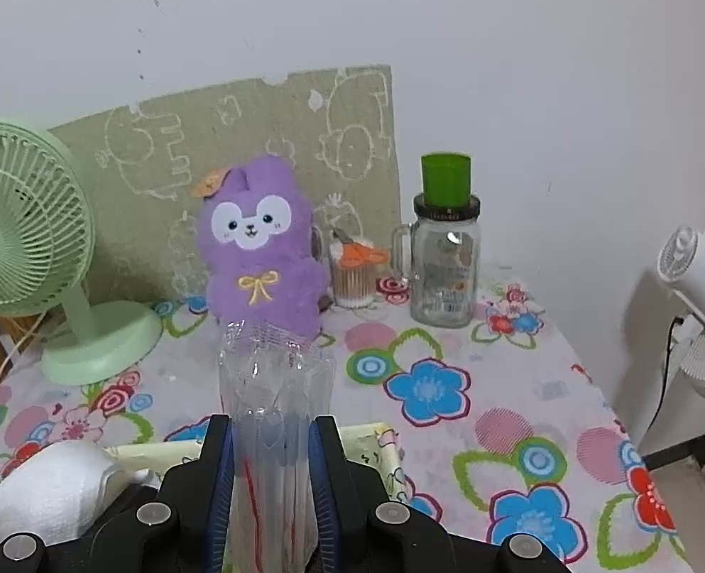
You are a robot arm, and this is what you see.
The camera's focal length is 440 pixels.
Taking depth into account, what's the distance between the flowered desk at (522, 444) and point (179, 350)? Answer: 15.1 in
Quick one: depth of point (515, 61)? Answer: 19.4 in
What's the range from the camera to the flowered desk at (522, 444)? Answer: 13.2 in
Tell me the distance from the viewpoint to the purple plush rabbit at (260, 246). Answer: 18.0 in
Estimate the camera's range to point (226, 133). Answer: 19.8 in
